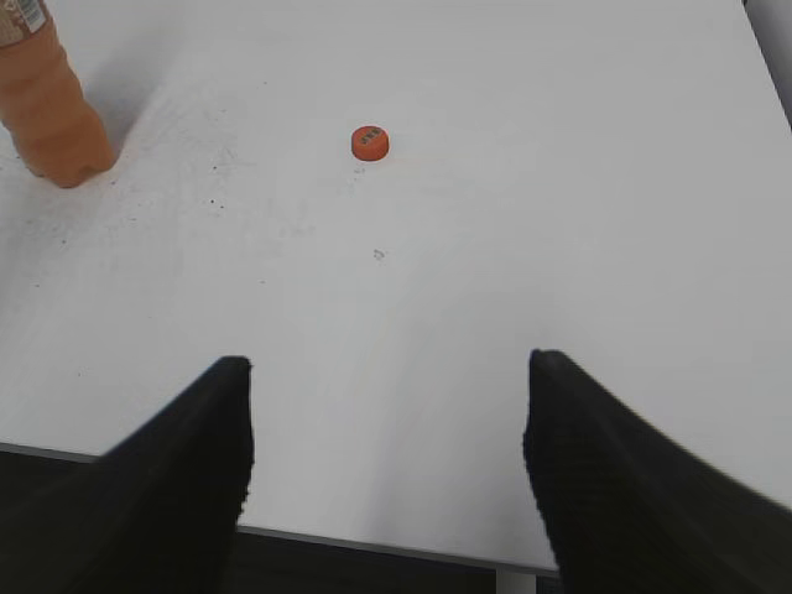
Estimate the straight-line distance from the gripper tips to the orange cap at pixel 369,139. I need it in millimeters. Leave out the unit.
372

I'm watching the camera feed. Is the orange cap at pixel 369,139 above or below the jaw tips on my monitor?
above

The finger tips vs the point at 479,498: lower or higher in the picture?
higher

